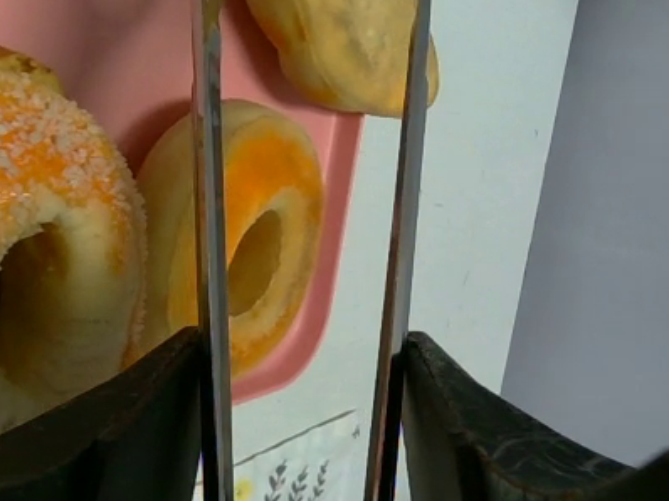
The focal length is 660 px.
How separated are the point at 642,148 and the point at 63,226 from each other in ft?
2.11

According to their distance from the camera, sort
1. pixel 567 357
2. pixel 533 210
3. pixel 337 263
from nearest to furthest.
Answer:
1. pixel 337 263
2. pixel 533 210
3. pixel 567 357

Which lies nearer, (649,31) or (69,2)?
(69,2)

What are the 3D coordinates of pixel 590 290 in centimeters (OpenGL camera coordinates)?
(26.8, -4.2, -69.2)

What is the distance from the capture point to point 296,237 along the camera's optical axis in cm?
23.8

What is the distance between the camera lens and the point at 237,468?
1.006ft

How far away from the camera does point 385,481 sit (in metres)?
0.13

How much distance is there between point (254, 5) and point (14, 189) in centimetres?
13.6

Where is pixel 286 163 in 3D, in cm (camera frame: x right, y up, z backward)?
(-1.6, 2.9, -22.1)

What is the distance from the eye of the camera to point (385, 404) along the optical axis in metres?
0.14

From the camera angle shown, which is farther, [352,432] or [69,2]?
[352,432]

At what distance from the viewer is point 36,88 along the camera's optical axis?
0.13m

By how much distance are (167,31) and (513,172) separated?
0.40 metres

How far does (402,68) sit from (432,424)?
0.20 meters

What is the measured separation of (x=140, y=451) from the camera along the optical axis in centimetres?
9.6

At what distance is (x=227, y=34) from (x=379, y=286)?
195mm

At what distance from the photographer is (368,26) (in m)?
0.24

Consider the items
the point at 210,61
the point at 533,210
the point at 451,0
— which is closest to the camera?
the point at 210,61

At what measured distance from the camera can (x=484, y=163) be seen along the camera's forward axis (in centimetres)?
50.0

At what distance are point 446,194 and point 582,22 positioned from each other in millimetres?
346

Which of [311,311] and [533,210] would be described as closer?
[311,311]

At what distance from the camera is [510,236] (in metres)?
0.59

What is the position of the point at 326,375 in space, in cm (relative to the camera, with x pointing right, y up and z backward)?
(-0.4, -6.9, -36.2)
